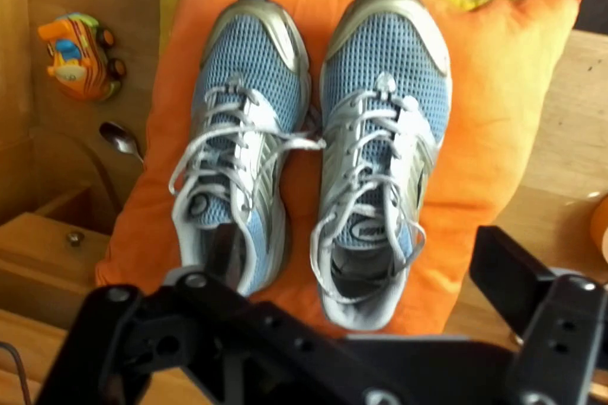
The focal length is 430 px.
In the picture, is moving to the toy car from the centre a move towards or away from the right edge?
away from
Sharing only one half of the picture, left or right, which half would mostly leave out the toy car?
right
